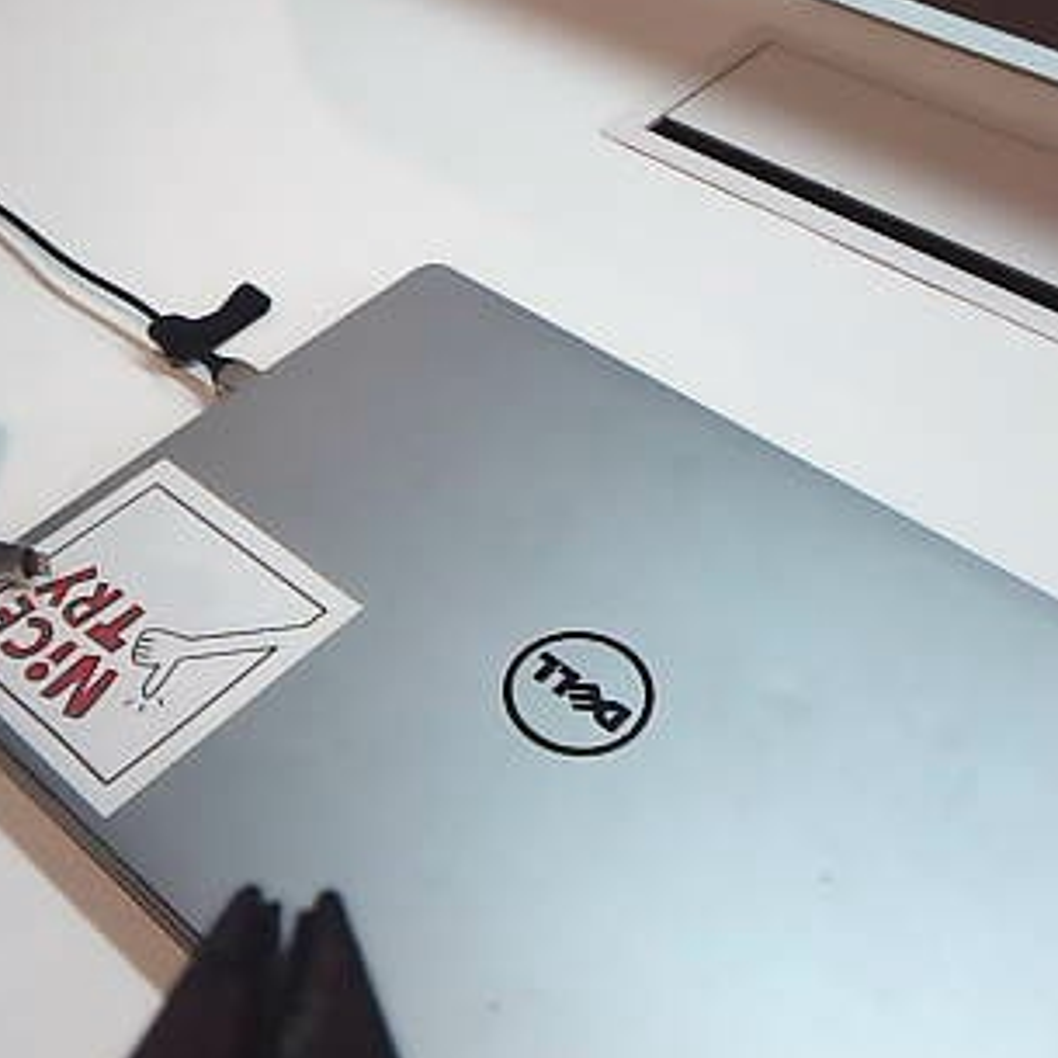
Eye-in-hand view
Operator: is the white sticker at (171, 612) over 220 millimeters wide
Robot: No
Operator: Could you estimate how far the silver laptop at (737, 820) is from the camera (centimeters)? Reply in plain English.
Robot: The silver laptop at (737, 820) appears at a camera distance of 39.4 centimeters.
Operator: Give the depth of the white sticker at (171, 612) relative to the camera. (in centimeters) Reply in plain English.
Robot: Measured from the camera, the white sticker at (171, 612) is 44.9 centimeters away.
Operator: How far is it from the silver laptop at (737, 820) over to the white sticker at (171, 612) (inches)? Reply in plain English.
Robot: As the crow flies, the silver laptop at (737, 820) to the white sticker at (171, 612) is 6.5 inches.
